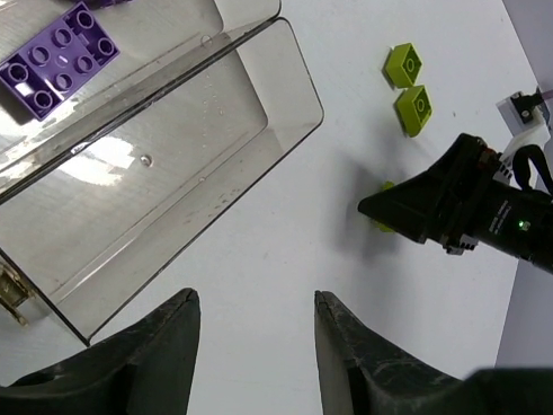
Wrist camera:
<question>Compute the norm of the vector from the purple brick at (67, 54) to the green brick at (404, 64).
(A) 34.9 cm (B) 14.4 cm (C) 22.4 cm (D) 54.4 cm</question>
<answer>A</answer>
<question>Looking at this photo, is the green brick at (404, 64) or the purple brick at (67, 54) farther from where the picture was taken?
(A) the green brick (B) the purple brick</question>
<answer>A</answer>
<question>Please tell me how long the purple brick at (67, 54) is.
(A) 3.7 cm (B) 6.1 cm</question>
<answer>B</answer>
